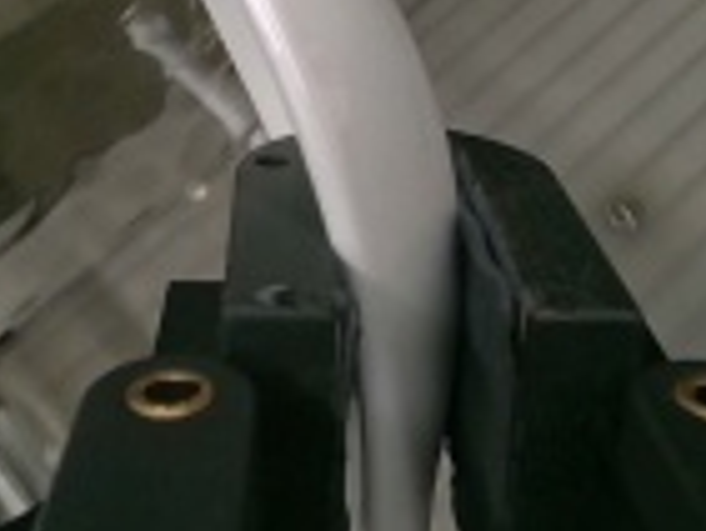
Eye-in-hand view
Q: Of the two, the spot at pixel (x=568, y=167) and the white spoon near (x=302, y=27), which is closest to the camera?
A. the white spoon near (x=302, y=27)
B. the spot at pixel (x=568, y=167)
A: A
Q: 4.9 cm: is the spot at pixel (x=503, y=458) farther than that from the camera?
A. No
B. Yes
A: B
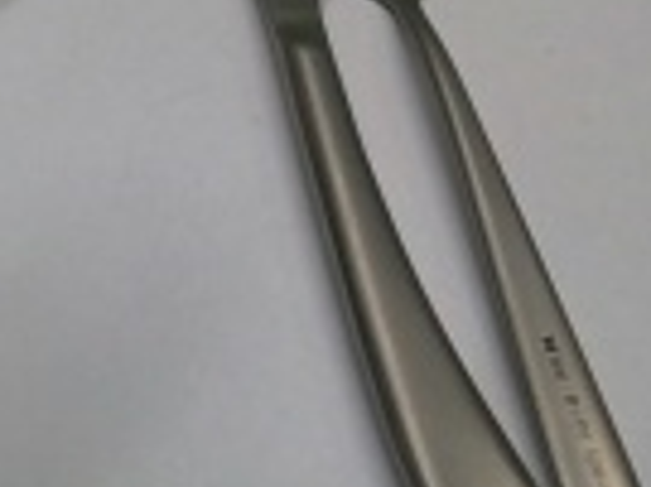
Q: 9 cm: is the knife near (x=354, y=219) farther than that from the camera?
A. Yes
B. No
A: A
